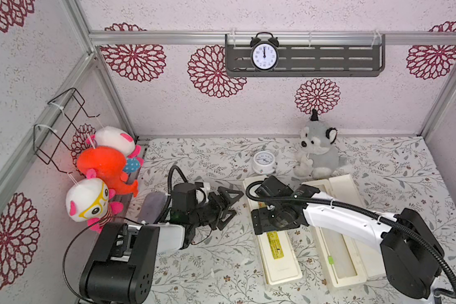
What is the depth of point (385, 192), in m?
1.076
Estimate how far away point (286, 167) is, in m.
1.149
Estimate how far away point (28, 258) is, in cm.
73.7
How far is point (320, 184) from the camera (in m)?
1.009
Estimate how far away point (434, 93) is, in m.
1.139
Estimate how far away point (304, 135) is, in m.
1.002
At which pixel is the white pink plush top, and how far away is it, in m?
(116, 138), 0.965 m
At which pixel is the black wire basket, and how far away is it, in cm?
(60, 114), 79.4 cm
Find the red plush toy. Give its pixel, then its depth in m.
(107, 163), 0.890 m
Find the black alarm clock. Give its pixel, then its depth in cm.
(263, 51), 91.1 cm
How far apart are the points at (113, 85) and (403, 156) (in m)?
1.098
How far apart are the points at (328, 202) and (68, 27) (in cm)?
88.7
